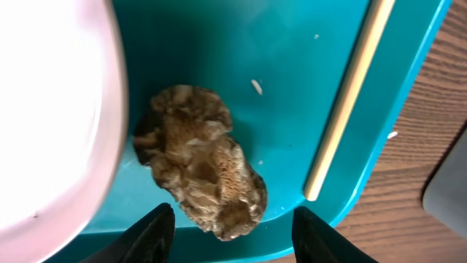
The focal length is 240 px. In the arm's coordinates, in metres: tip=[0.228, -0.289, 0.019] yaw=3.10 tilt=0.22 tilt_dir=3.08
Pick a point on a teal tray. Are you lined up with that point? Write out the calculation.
Teal tray: pixel (213, 44)
Spot straight below the gripper: (221, 178)
Offset right in the image ≈ -0.003 m
Offset up in the image ≈ 0.062 m
Image right, in the arm's axes = (cos(yaw), sin(yaw)) = (cos(3.10), sin(3.10)) = (-0.999, 0.042)
Image up, in the arm's axes = (-sin(yaw), cos(yaw)) = (-0.042, -0.999)
Move = offset right · image right + offset up · image up = -0.003 · (-0.999, 0.042) + 0.062 · (-0.042, -0.999) = (0.000, -0.062) m
Goal = tip + move = (0.228, -0.289) + (0.000, -0.062) = (0.228, -0.351) m
Length of the move = √(0.000² + (-0.062)²) = 0.062 m
Lined up (within 0.02 m)? 0.062 ≥ 0.02, so no
